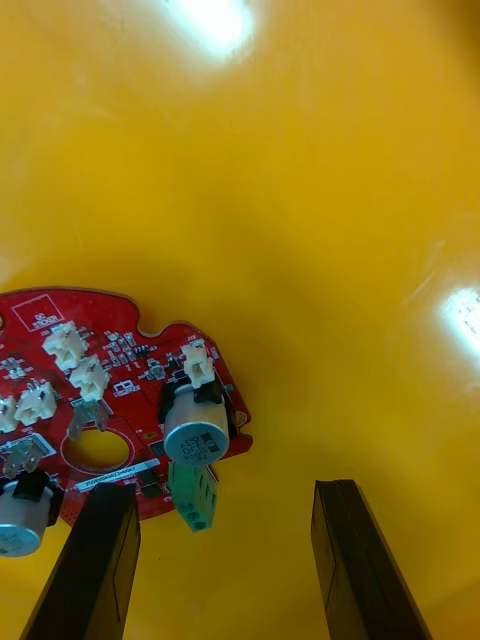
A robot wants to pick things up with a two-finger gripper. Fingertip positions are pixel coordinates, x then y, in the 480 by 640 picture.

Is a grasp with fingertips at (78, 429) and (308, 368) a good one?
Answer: Yes

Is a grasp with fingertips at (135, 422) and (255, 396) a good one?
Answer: Yes

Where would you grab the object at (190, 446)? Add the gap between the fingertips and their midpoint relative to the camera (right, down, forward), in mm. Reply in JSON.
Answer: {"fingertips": [[121, 420], [264, 380]], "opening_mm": 40, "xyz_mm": [-10, 24, 103]}

